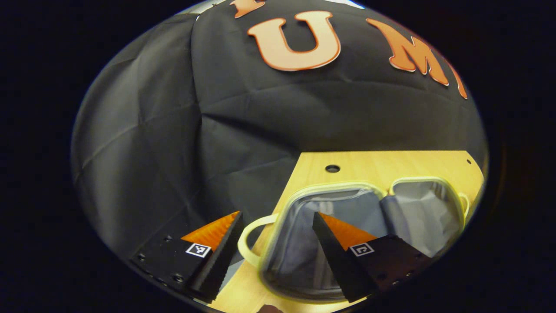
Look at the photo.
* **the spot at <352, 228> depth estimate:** 4.1 inches
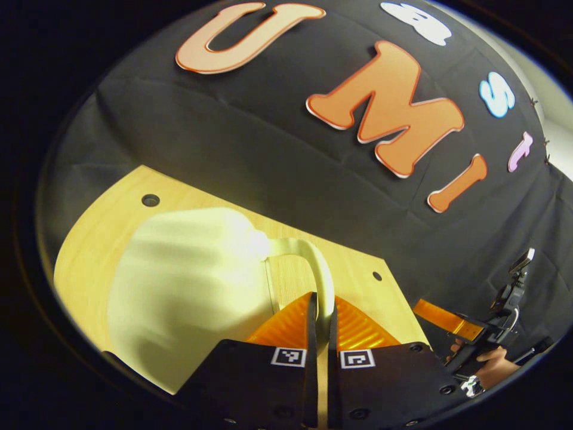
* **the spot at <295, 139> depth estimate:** 16.6 inches
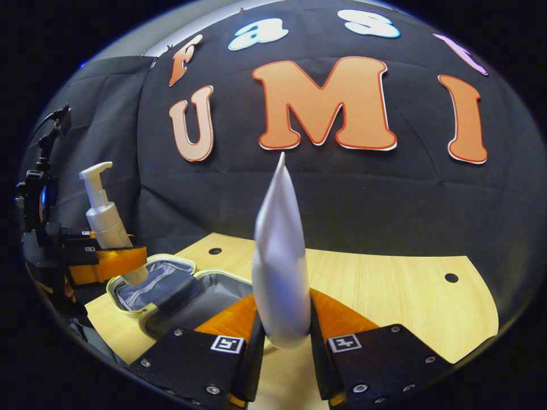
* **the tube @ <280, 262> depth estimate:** 3.4 inches
